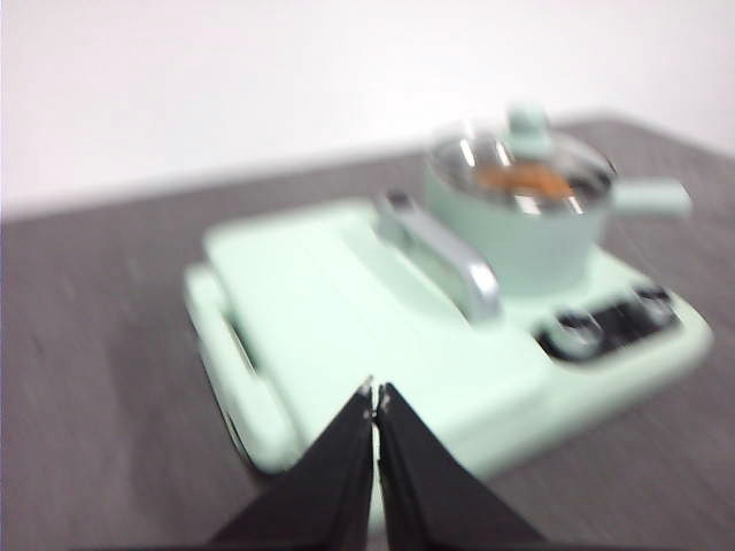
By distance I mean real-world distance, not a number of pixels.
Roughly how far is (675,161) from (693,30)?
0.414 meters

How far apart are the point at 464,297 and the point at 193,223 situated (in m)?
0.408

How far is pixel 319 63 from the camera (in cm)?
72.9

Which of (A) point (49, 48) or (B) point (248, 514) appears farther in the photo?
(A) point (49, 48)

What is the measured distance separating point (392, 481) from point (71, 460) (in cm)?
33.9

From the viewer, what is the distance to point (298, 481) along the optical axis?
0.081m

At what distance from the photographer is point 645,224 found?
0.679 meters

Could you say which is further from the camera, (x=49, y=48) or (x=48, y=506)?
(x=49, y=48)

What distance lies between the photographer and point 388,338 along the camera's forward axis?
0.335m

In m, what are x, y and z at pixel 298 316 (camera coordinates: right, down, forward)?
(-0.053, 0.027, 0.351)

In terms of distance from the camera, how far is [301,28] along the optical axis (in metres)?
0.690

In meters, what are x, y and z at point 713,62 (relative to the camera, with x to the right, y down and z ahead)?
(0.762, -0.483, 1.179)

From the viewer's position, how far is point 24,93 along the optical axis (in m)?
0.580

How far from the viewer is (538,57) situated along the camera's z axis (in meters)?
0.926

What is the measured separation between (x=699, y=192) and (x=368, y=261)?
0.614 meters

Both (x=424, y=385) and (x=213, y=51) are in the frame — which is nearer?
(x=424, y=385)

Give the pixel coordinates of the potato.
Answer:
(523,180)

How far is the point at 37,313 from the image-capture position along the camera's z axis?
1.572ft
